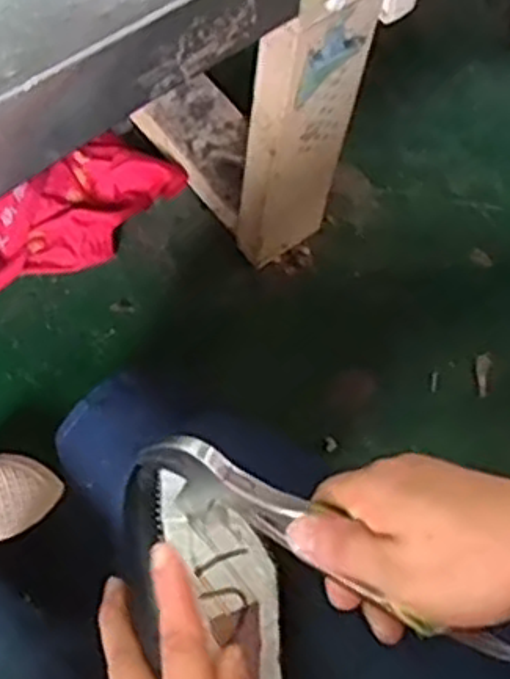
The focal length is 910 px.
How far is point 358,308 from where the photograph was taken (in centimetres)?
114.6

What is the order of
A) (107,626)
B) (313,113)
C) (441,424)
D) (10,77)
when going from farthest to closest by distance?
(441,424) > (313,113) > (107,626) > (10,77)

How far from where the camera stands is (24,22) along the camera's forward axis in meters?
0.415

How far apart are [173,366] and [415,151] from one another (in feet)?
1.428

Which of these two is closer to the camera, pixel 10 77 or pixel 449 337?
pixel 10 77

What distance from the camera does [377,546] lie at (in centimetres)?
40.2

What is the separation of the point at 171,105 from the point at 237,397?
37.5 cm

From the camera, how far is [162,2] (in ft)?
1.383

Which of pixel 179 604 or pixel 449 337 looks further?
pixel 449 337

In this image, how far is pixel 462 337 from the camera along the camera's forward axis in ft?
3.741

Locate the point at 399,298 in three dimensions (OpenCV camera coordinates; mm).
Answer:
(176, -51, 1158)

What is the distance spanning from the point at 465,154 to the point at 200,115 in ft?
1.187

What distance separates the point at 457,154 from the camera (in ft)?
4.054

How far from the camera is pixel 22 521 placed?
0.934 metres

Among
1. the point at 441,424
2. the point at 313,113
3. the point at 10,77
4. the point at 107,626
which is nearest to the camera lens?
the point at 10,77

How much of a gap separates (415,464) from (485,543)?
4.9 centimetres

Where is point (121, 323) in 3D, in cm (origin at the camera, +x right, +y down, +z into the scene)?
(-16.6, -1.9, 111.3)

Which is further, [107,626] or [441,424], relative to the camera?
[441,424]

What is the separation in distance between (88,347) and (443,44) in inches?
29.36

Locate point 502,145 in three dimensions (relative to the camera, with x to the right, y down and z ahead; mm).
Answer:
(325, -259, 1249)

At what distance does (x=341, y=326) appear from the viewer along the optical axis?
113.0 centimetres

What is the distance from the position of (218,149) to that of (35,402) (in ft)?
1.247

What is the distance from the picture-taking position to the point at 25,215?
112.8cm
